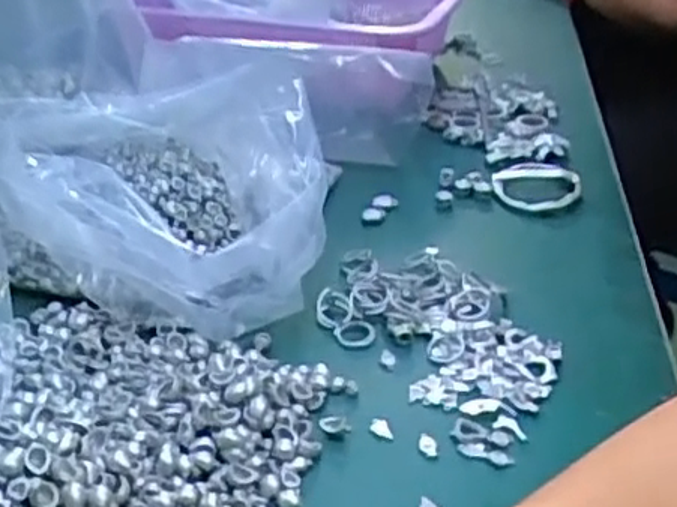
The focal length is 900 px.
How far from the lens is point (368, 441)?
41.3 cm

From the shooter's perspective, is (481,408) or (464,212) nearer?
(481,408)

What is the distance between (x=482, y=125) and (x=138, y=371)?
0.329 m

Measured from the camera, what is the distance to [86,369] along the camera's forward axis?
45.0 centimetres

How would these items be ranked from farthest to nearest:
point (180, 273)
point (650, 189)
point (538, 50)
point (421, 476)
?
point (650, 189), point (538, 50), point (180, 273), point (421, 476)

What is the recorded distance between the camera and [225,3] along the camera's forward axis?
67.6cm

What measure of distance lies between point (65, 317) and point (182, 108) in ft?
0.470

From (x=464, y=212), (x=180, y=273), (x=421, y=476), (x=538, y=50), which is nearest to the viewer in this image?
(x=421, y=476)

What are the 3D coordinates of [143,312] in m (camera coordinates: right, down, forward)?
(-0.105, 0.032, 0.484)

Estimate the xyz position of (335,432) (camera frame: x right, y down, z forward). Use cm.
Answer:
(-0.1, 8.3, 41.5)

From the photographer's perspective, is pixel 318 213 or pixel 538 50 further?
pixel 538 50

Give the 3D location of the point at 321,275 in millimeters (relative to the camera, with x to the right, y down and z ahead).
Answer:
(-10, 13, 522)

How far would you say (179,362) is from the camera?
1.487ft

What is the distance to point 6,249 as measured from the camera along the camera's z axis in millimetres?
522

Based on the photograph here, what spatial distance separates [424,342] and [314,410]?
3.03 inches

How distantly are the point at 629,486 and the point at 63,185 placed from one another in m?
0.330

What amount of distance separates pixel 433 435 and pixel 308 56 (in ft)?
0.839

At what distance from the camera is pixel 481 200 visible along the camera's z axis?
58.7cm

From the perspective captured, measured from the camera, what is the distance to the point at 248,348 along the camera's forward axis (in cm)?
46.3

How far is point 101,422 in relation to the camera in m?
0.399

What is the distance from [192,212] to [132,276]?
6.7cm

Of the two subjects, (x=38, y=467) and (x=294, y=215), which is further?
(x=294, y=215)

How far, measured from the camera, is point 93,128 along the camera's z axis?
54.9 cm
